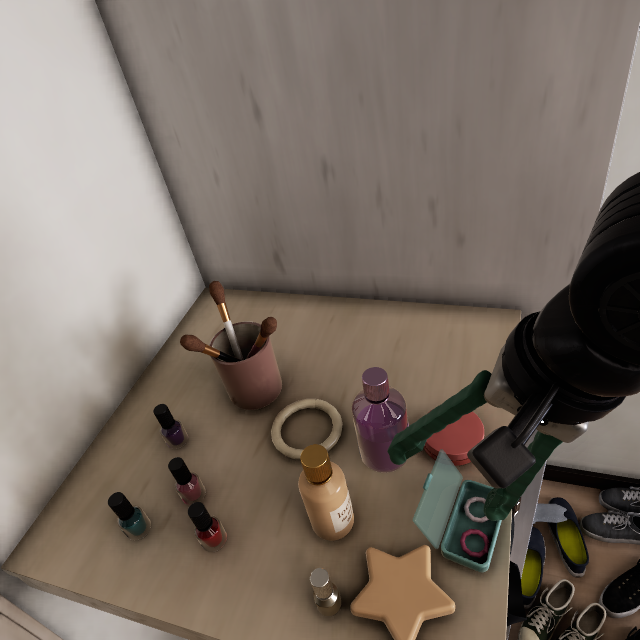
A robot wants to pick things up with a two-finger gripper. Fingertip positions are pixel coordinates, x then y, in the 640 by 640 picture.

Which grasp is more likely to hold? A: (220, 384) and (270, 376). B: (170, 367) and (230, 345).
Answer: B

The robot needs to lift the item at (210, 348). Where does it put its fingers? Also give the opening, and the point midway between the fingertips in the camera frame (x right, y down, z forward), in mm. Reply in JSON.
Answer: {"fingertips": [[245, 342], [295, 332]], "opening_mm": 57, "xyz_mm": [-56, 20, 580]}

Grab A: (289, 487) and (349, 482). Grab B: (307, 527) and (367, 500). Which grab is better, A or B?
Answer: A

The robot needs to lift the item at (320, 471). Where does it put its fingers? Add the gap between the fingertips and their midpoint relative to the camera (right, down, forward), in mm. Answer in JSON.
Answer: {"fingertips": [[294, 488], [348, 471]], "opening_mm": 49, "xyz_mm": [1, 139, 449]}

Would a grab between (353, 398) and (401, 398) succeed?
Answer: Yes

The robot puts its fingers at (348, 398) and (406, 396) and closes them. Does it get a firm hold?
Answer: Yes

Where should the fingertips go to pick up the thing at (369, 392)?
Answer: [[353, 400], [401, 395]]

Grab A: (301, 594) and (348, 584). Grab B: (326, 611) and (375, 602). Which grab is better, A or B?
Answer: A

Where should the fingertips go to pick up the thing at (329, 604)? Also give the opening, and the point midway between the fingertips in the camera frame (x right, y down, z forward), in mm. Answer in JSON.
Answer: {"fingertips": [[304, 605], [346, 585]], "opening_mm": 38, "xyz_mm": [5, 231, 432]}

